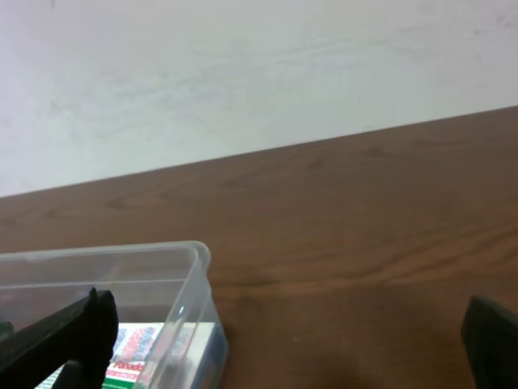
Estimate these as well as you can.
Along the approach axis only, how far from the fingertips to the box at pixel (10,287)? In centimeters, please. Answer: 16.8 centimeters.
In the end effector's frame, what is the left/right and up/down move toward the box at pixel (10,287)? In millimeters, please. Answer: Move the gripper 245 millimeters to the left and 130 millimeters down.
